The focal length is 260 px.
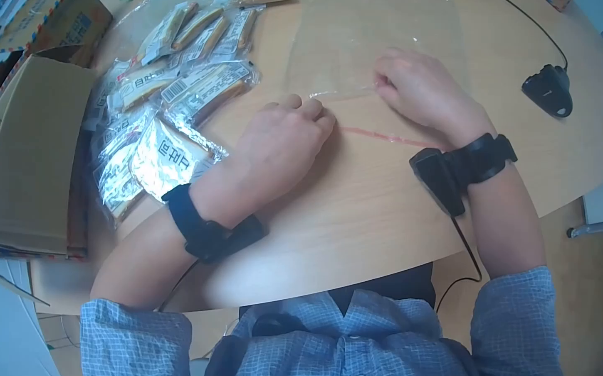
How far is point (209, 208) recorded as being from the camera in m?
0.188

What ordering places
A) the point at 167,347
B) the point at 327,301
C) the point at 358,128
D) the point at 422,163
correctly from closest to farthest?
1. the point at 167,347
2. the point at 422,163
3. the point at 358,128
4. the point at 327,301

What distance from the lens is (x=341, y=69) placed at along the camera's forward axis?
29.8cm

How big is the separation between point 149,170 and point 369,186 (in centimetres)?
25.9

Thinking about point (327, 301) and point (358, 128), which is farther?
point (327, 301)

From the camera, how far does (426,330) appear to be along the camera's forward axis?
30.2 centimetres

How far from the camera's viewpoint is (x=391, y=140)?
0.269 m

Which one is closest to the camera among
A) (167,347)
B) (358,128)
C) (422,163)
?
(167,347)

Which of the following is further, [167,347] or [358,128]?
[358,128]

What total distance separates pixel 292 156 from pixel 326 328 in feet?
0.736

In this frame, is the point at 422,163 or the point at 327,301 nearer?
the point at 422,163

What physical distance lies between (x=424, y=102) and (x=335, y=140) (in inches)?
4.31

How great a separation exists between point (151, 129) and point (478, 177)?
360 mm

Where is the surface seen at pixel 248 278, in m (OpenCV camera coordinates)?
(-0.058, 0.097, 0.259)

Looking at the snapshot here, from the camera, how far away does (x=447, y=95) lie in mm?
189

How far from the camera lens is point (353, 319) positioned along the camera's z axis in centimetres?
29.6

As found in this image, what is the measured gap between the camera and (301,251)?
0.847 ft

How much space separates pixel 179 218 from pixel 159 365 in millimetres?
122

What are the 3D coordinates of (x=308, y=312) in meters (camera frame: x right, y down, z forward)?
(0.009, 0.168, 0.317)

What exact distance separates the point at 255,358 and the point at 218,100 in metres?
0.294

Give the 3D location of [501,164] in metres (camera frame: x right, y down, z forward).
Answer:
(0.176, -0.025, 0.175)

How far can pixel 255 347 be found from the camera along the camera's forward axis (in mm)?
211

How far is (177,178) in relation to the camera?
0.903ft
